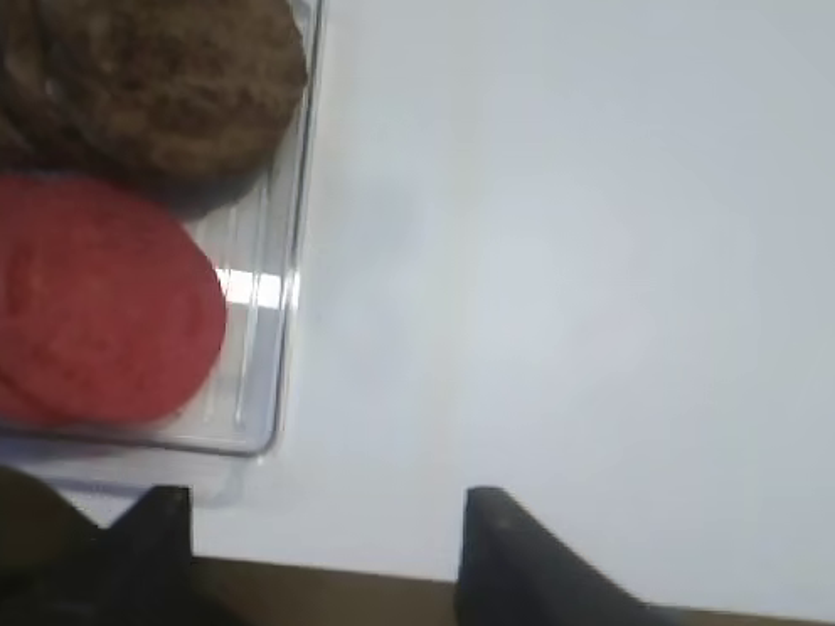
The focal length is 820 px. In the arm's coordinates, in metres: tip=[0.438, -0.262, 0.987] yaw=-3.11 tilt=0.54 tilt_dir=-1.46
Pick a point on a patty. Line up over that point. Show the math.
Patty: at (186, 88)
Going straight down, the gripper lands at: (347, 524)
Offset right in the image ≈ -0.052 m
Offset up in the image ≈ 0.141 m
Image right, in the arm's axes = (cos(yaw), sin(yaw)) = (cos(-3.11), sin(-3.11)) = (-1.000, -0.032)
Image up, in the arm's axes = (-sin(yaw), cos(yaw)) = (0.032, -1.000)
Move = offset right × image right + offset up × image up = -0.052 × (-1.000, -0.032) + 0.141 × (0.032, -1.000) = (0.057, -0.139) m
Goal = tip + move = (0.438, -0.262) + (0.057, -0.139) = (0.495, -0.401) m
Distance to move = √(0.057² + (-0.139)²) = 0.150 m
Lined up to begin with (within 0.02 m)? 0.150 ≥ 0.02, so no
